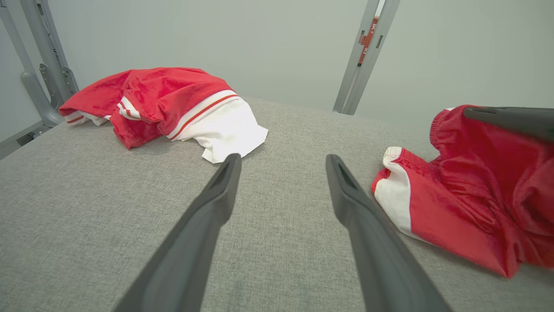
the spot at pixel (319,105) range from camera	75.4 centimeters.
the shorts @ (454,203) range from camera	20.8 centimeters.
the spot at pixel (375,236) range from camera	6.1 centimeters.
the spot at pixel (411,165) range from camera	24.3 centimeters.
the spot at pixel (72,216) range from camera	18.0 centimeters.
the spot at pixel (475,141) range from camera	21.8 centimeters.
